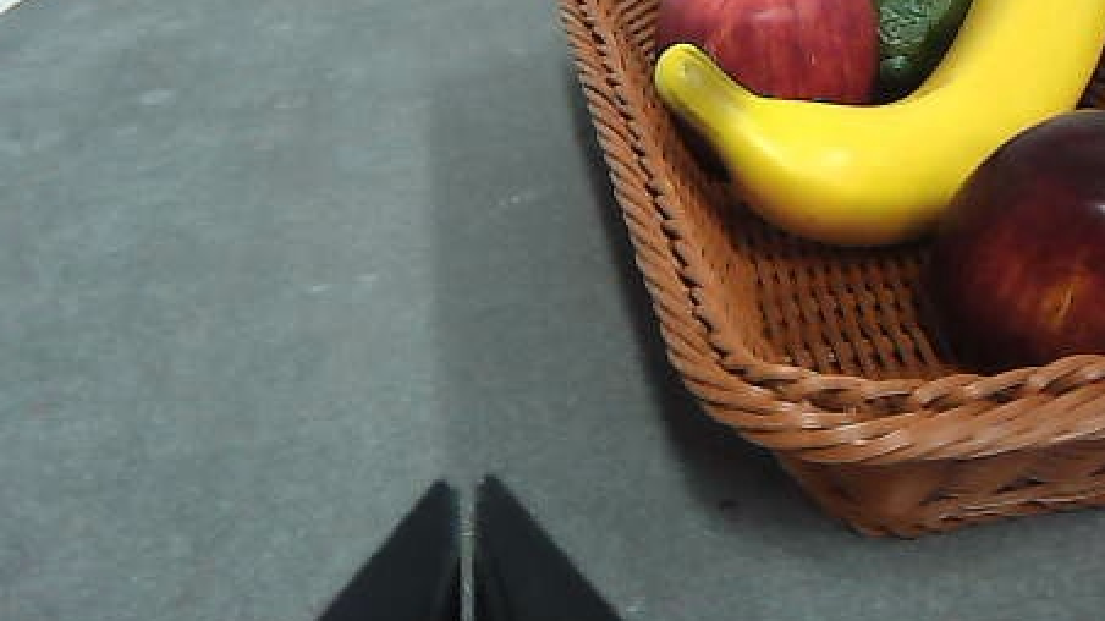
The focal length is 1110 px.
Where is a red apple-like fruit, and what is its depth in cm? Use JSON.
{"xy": [778, 6], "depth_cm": 33.2}
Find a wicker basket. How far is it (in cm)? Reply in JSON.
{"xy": [800, 343], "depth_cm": 30.0}
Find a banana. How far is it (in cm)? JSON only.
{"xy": [832, 172], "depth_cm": 29.8}
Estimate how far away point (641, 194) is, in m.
0.278
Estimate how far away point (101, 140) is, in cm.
50.0
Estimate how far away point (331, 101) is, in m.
0.497
